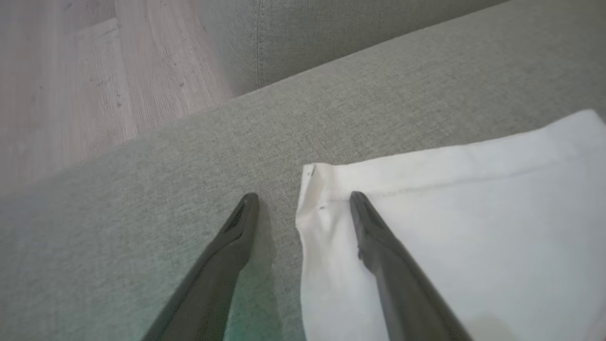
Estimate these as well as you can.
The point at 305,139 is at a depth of 117 millimeters.
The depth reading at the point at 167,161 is 115 millimeters.
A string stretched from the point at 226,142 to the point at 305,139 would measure 41 millimeters.
